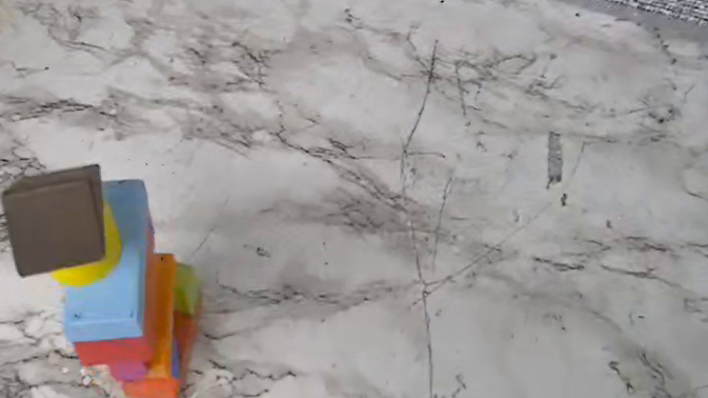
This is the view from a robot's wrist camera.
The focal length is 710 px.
The breadth of the brown cube is about 31 millimeters.
Measured in 3D, the distance from the light blue block @ <100, 309> to the brown cube @ <52, 203> is 49 millimeters.
